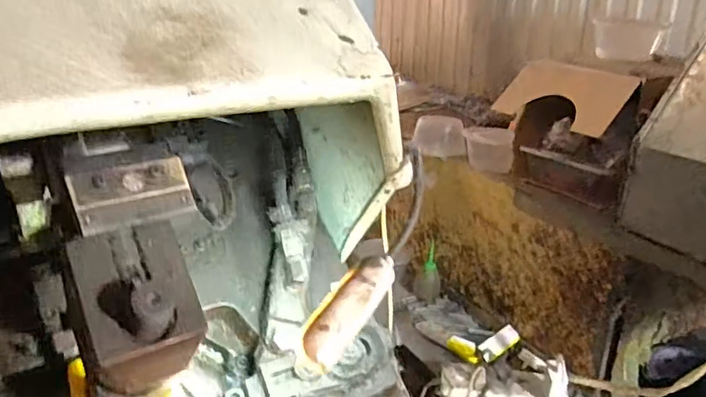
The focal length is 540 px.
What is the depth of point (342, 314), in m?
0.285
